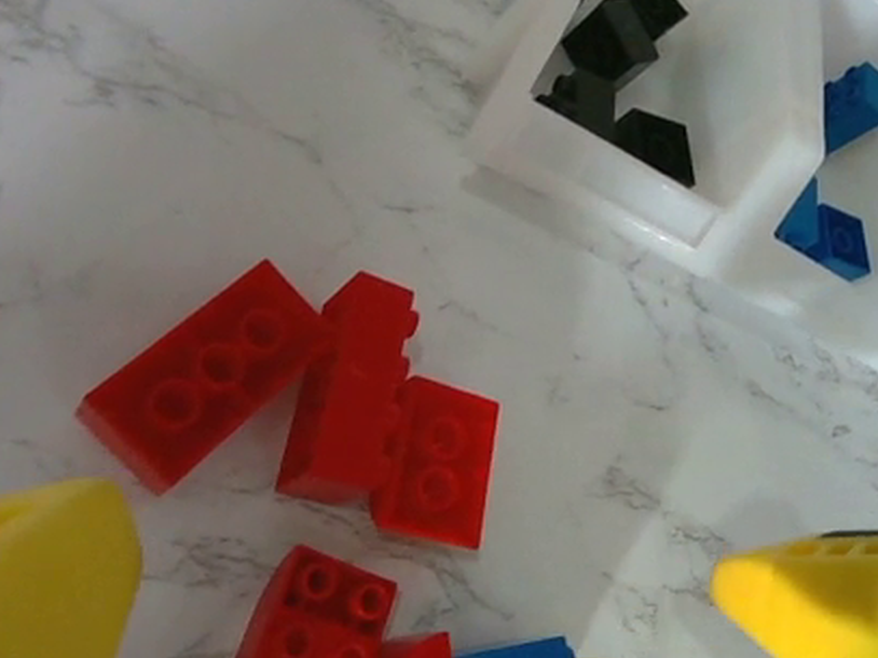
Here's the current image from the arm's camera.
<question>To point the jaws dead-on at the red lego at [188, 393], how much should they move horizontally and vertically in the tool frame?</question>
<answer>Left: 101 mm; down: 69 mm.</answer>
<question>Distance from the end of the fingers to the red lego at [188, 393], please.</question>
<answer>164 mm.</answer>
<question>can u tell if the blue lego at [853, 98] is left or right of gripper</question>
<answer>Right.</answer>
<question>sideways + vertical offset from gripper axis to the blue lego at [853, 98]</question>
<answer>Right: 152 mm; down: 69 mm.</answer>
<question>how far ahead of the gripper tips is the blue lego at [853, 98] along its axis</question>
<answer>366 mm.</answer>
